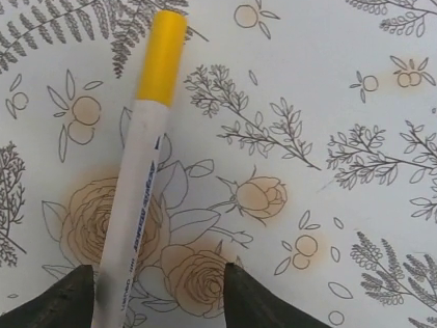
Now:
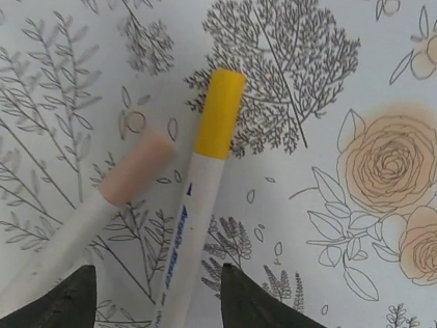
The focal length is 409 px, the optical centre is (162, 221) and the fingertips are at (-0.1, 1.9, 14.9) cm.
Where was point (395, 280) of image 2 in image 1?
[188, 324]
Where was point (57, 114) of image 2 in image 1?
out of view
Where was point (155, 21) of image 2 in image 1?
out of view
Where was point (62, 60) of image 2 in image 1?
out of view
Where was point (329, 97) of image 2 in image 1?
[17, 201]
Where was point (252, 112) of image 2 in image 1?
out of view
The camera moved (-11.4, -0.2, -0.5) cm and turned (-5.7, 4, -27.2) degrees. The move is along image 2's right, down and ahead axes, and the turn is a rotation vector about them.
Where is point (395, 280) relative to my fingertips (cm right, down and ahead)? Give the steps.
Match in image 1: (188, 324)
Lens distortion: small
With the camera's turn undone = (188, 324) rotated by (5.7, -4, 27.2) degrees = (121, 277)
Parallax in x = 121 - 395 = -274 px
Pixels from centre = 121 - 162 = -41 px
Depth = (focal length × move right - pixels from centre × move ahead) / parallax = (409 × (-11.4) - (-41) × (-0.5)) / (-274) = (-4662.6 - 20.5) / (-274) = -4683.1 / (-274) = 17.1 cm
Right of the camera ≈ 9.9 cm
Down from the camera ≈ 2.5 cm
From the fingertips = (right, down, depth) - fingertips = (9.9, 2.5, 17.1) - (-0.1, 1.9, 14.9) = (10.0, 0.6, 2.2) cm
Between the fingers? no
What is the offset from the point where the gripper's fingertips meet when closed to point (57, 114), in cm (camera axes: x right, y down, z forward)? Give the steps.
Match in image 1: out of view, so can't triangulate
Depth ≈ 15.2 cm
Right of the camera = (x - centre x) × depth / focal length = (57 - 162) × 15.2 / 409 = -3.9 cm
Down from the camera = (y - centre y) × depth / focal length = (114 - 221) × 15.2 / 409 = -4.0 cm
From the fingertips = (right, down, depth) - fingertips = (-3.9, -4.0, 15.2) - (-0.1, 1.9, 14.9) = (-3.8, -5.9, 0.3) cm
Between the fingers? no
